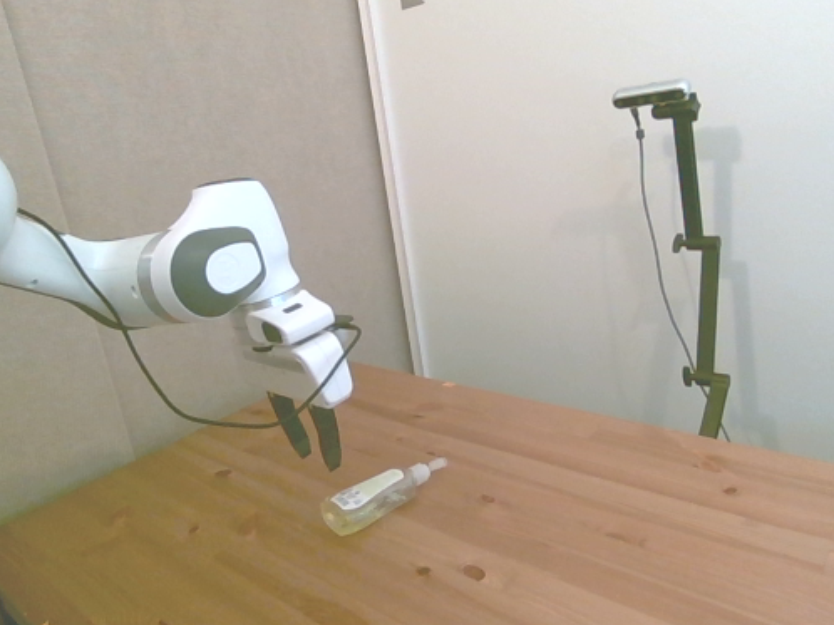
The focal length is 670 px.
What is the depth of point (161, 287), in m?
0.621
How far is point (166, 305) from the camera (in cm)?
63.1
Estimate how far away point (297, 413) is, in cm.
82.4
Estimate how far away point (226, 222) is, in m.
0.673
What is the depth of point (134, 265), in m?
0.640
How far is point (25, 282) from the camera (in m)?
0.601
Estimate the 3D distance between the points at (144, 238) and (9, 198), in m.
0.178
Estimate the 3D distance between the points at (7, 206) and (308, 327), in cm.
29.4
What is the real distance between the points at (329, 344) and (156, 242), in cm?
19.8
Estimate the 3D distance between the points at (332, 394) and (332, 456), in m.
0.114
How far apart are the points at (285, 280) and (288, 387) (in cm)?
12.5
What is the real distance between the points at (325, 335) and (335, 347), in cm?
1.7
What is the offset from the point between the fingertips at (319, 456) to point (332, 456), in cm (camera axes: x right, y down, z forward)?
2.2, -0.8, -3.3
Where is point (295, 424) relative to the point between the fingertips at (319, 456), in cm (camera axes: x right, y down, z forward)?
-3.1, -3.7, 1.0
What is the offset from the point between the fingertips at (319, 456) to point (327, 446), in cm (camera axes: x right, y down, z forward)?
1.7, -2.2, -4.2
